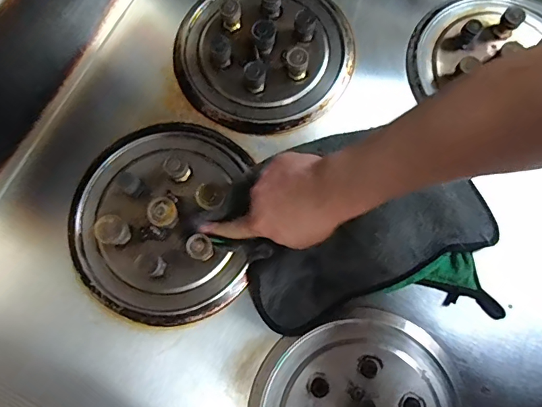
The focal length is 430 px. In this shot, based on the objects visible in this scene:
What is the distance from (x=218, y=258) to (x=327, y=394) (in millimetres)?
180

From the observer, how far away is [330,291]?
1.488 ft

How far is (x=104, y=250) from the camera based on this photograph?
475 mm

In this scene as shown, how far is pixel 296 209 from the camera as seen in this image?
386 mm

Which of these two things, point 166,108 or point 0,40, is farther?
point 0,40

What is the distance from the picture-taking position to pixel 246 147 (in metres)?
0.505

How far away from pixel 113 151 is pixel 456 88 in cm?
37.5

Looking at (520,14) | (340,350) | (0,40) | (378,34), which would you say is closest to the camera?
(340,350)

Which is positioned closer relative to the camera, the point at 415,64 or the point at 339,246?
the point at 339,246

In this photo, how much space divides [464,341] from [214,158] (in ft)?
1.115

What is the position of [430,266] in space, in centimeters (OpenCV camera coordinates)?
(17.3, 6.9, 46.5)

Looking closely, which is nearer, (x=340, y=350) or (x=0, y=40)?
(x=340, y=350)

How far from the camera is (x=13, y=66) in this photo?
0.662m

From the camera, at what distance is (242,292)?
0.463 m

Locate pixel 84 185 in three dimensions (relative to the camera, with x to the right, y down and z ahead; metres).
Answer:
(-0.216, -0.022, 0.494)

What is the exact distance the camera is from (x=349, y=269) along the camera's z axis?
0.456 meters

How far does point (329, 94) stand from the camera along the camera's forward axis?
52.4 cm

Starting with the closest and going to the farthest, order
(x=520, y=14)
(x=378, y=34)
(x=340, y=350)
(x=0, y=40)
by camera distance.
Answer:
(x=340, y=350) → (x=520, y=14) → (x=0, y=40) → (x=378, y=34)

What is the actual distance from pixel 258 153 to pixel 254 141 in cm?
1.6

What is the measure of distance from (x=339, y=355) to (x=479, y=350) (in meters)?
0.150

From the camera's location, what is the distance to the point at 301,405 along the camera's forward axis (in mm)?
439

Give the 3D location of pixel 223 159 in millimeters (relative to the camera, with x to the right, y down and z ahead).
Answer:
(-57, -52, 500)

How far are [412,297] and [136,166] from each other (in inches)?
13.63
